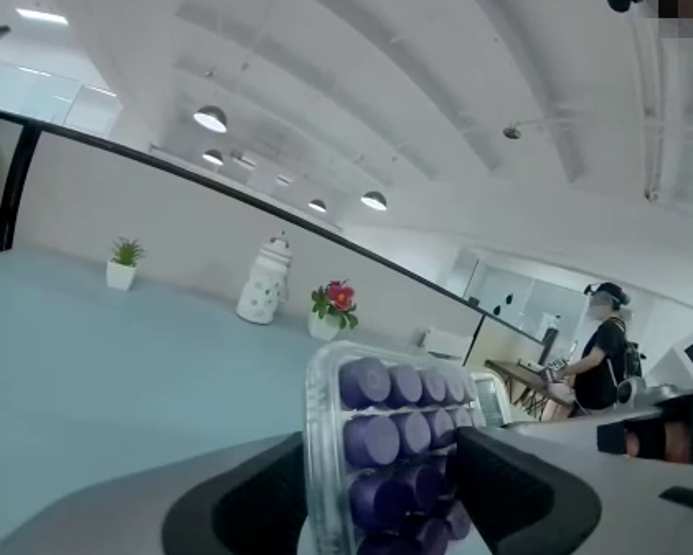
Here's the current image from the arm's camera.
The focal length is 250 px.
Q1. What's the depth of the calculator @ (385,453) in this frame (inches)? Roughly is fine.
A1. 3 in.

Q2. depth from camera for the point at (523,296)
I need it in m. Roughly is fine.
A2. 4.30 m.

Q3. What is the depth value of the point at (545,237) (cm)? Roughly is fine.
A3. 296 cm.

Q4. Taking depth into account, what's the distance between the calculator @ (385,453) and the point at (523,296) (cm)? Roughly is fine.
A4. 554 cm.

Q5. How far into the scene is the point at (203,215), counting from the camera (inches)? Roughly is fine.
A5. 21 in.

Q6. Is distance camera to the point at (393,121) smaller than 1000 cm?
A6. Yes.

